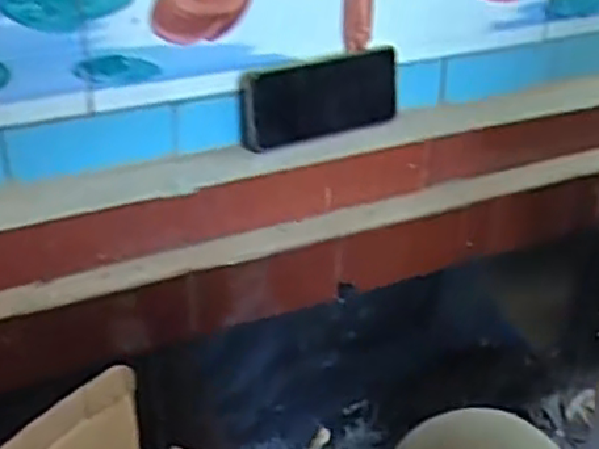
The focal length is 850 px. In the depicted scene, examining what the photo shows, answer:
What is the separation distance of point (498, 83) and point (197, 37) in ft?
1.22

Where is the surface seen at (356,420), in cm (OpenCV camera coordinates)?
(6.7, 23.0, 99.4)

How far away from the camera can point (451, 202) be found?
2.833ft

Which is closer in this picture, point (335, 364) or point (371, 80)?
point (371, 80)

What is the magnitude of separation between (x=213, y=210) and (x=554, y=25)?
16.52 inches

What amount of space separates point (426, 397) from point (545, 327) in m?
0.31

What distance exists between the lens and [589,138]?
936 millimetres

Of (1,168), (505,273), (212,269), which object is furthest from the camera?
(505,273)

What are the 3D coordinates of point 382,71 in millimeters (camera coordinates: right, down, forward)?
(79, -145, 802)

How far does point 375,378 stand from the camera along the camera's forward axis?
1000 mm

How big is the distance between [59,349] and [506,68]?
534 mm

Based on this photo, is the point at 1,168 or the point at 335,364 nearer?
the point at 1,168

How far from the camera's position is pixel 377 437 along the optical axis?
1.02 metres

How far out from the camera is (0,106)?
0.65 metres

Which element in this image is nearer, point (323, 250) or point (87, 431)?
point (87, 431)

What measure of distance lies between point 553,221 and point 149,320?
449 millimetres

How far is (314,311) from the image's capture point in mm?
863

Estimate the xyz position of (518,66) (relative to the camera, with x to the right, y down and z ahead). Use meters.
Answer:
(0.235, -0.170, 0.914)

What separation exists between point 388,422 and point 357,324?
15.9 cm

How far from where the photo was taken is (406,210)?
0.84m

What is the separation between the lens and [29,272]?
709mm

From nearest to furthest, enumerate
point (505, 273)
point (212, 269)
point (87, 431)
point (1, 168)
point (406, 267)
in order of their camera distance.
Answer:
point (87, 431) < point (1, 168) < point (212, 269) < point (406, 267) < point (505, 273)

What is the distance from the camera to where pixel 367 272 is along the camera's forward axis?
0.85 meters
